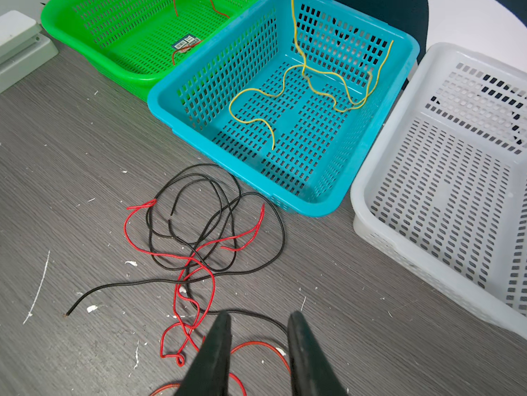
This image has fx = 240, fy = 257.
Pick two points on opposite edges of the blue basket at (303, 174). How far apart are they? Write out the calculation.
Actual size ≈ 25.7 cm
Opposite edges: (205, 45), (375, 137)
Size in pixels = √((375 − 205)² + (137 − 45)²) = 193 px
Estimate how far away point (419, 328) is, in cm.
29.0
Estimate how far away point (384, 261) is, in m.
0.322
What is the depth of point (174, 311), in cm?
27.3
